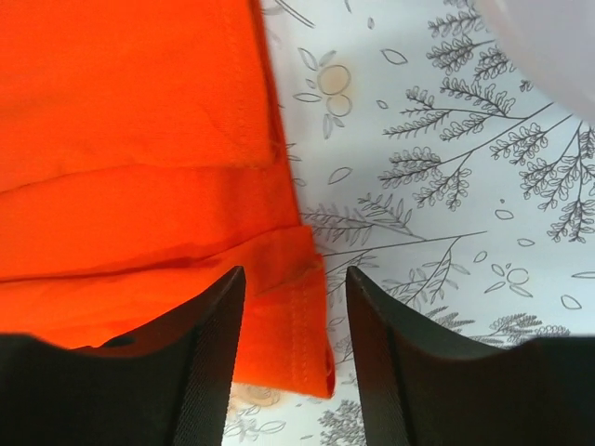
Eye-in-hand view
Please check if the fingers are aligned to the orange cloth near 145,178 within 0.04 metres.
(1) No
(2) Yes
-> 1
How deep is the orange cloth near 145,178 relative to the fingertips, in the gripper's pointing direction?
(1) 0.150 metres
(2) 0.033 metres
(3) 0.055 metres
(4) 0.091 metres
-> 3
